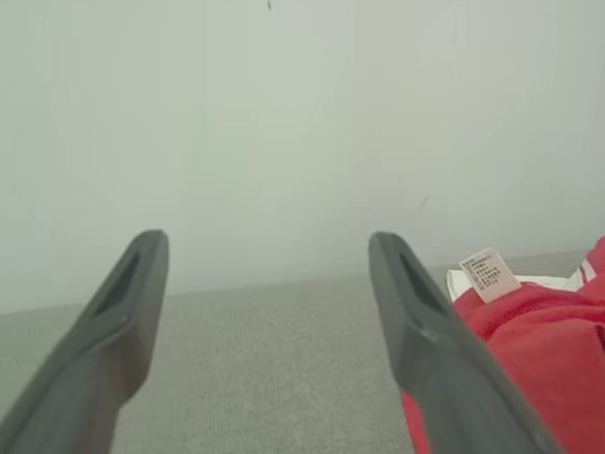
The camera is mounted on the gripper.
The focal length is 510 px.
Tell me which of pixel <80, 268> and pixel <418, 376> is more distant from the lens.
pixel <80, 268>
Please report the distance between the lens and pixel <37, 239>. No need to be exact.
0.57 m
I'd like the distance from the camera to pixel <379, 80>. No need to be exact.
0.59 m
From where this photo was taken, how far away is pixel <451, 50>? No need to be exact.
0.59 m
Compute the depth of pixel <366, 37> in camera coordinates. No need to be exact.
0.57 m
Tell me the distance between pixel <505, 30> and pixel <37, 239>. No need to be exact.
0.60 m
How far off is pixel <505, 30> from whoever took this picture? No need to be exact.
0.60 m
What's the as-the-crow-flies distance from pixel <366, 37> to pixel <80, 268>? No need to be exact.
0.43 m
